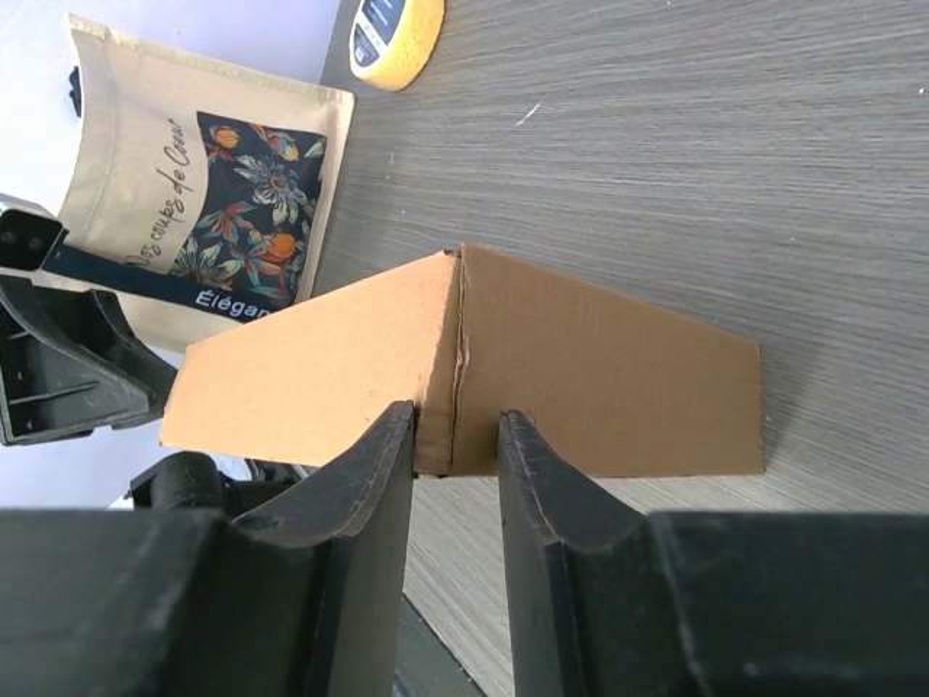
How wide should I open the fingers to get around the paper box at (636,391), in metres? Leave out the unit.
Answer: 0.057
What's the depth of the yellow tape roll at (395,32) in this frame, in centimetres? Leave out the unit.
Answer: 49.5
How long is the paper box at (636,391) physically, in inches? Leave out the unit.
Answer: 11.9
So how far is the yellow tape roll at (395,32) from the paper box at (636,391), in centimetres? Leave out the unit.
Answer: 43.9
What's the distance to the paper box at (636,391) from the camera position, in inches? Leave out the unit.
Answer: 7.4
